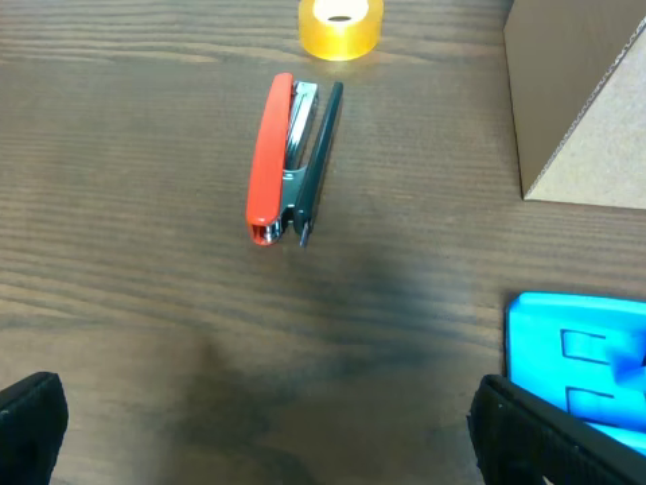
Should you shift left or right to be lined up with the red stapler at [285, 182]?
right

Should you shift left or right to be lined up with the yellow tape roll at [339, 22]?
right

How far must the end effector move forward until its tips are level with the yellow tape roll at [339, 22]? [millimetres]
216 millimetres

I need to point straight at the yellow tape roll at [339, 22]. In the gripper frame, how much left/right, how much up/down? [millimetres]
right by 45 millimetres, up by 77 millimetres

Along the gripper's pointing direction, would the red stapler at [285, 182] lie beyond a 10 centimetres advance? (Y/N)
Y

